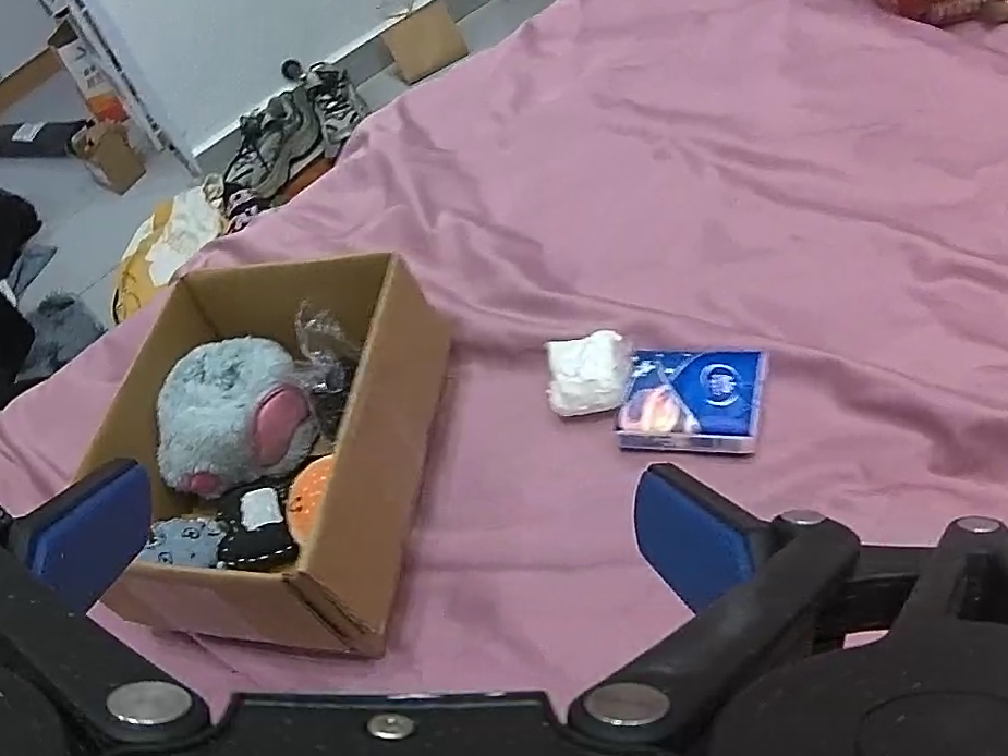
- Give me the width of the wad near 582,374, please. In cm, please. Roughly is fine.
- Looks like 4 cm.
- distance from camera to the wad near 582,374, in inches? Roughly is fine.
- Roughly 16 in.
